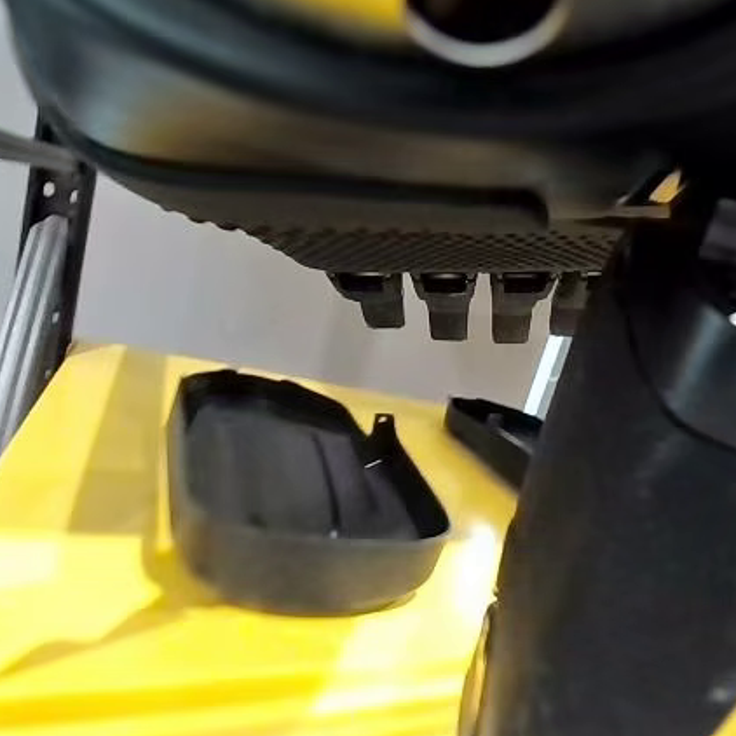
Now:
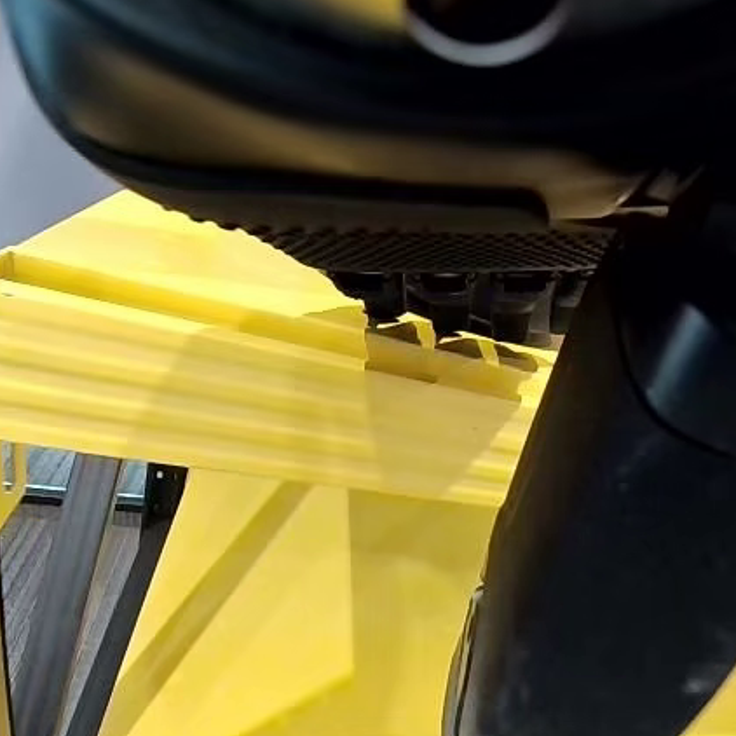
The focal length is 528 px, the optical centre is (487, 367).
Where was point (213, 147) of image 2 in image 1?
on the gripper
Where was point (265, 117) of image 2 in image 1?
on the gripper
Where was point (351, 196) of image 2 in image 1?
on the gripper
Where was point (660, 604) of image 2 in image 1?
on the gripper
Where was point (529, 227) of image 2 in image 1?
on the gripper
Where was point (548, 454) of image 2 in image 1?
on the gripper
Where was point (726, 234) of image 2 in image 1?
on the gripper
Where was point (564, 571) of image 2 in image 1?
on the gripper
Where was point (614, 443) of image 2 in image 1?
on the gripper
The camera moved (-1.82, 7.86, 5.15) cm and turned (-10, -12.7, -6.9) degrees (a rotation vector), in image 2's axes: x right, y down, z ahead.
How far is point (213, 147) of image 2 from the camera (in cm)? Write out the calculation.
Match in image 1: it moves with the camera, so can't triangulate
Depth by eye ~ 5.5 cm
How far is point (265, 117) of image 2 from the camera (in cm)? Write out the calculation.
Match in image 1: it moves with the camera, so can't triangulate
Depth by eye ~ 5.2 cm
